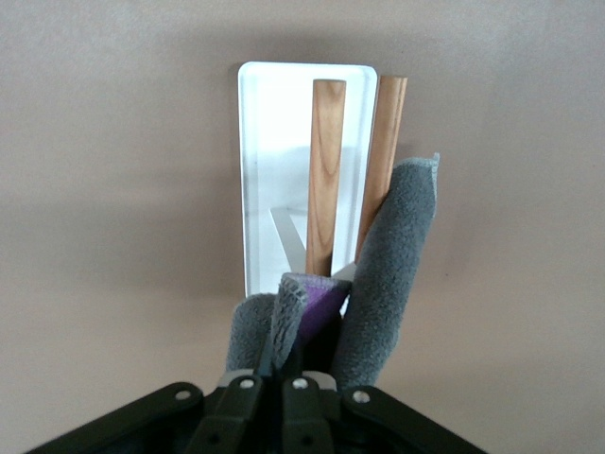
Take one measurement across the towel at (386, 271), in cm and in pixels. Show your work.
Real size ≈ 3.4 cm
Opposite edges: (358, 263), (413, 279)
Size in the image = sqrt((413 - 358)^2 + (279 - 263)^2) = 57 px
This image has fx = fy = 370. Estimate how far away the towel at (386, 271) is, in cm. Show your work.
Depth = focal length * real size / size in the image = 370 * 3.4 / 57 = 22.1 cm
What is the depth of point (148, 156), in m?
0.284
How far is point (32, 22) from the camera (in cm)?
23.3
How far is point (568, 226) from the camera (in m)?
0.401
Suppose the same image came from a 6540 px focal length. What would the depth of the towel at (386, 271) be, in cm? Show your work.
Depth = focal length * real size / size in the image = 6540 * 3.4 / 57 = 390.1 cm
